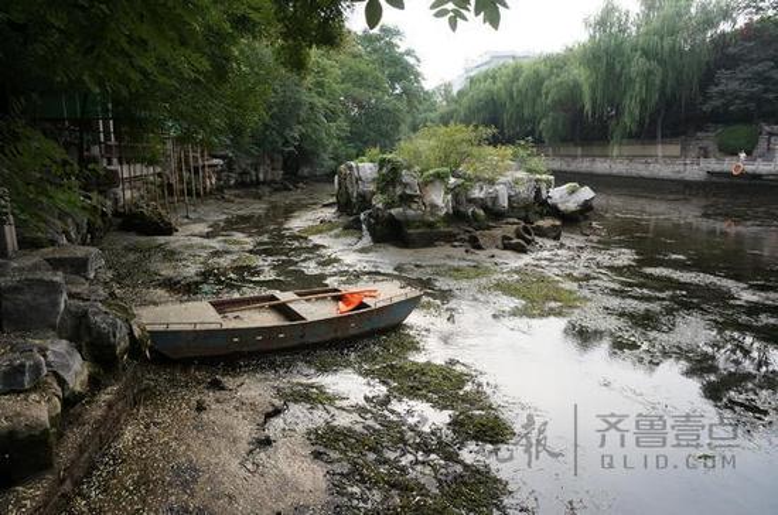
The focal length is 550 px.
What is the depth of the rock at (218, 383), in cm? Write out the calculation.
Endpoints: (207, 387), (229, 387)
Physical size ≈ 28.7 cm
Size in pixels = 229 − 207 = 22 px
Depth = focal length × physical size ÷ size in pixels = 550 × 28.7 ÷ 22 = 717.5 cm
